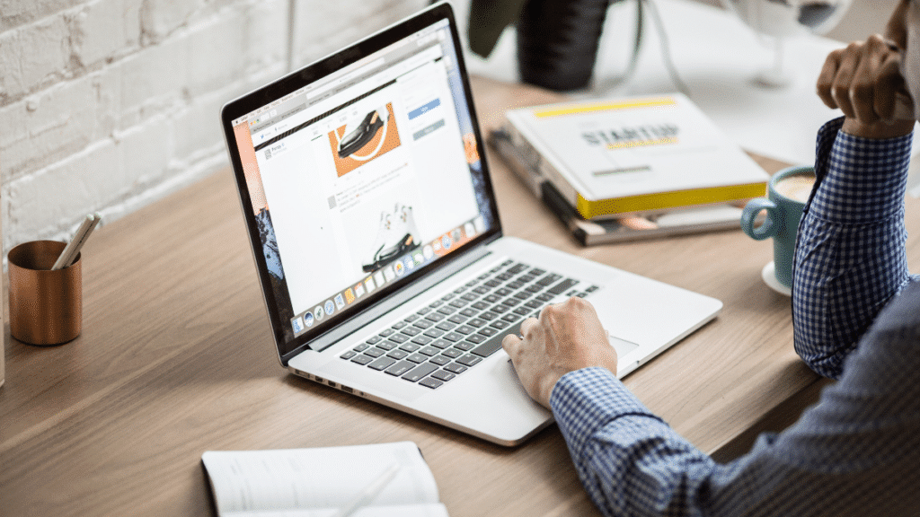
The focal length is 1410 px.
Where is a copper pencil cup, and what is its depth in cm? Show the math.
Position in the image: (43, 294)
Edge pixels: (36, 241), (51, 344)
Apparent size = sqrt((51 - 36)**2 + (344 - 241)**2) = 104 px
Real size ~ 9.5 cm
Depth = focal length * real size / apparent size = 1410 * 9.5 / 104 = 128.8 cm
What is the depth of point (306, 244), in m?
1.27
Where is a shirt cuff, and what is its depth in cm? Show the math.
Position in the image: (591, 405)
Edge pixels: (552, 413), (634, 395)
Apparent size = sqrt((634 - 552)**2 + (413 - 395)**2) = 84 px
Real size ~ 6.9 cm
Depth = focal length * real size / apparent size = 1410 * 6.9 / 84 = 115.8 cm
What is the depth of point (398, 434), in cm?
119.4
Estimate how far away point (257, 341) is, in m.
1.32
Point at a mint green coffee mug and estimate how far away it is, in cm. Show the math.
Position in the image: (780, 217)
Edge pixels: (771, 286), (791, 167)
Apparent size = sqrt((791 - 771)**2 + (286 - 167)**2) = 121 px
Real size ~ 11.9 cm
Depth = focal length * real size / apparent size = 1410 * 11.9 / 121 = 138.7 cm
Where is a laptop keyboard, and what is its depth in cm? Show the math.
Position in the image: (463, 325)
Edge pixels: (356, 363), (596, 286)
Apparent size = sqrt((596 - 356)**2 + (363 - 286)**2) = 252 px
Real size ~ 23.4 cm
Depth = focal length * real size / apparent size = 1410 * 23.4 / 252 = 130.9 cm
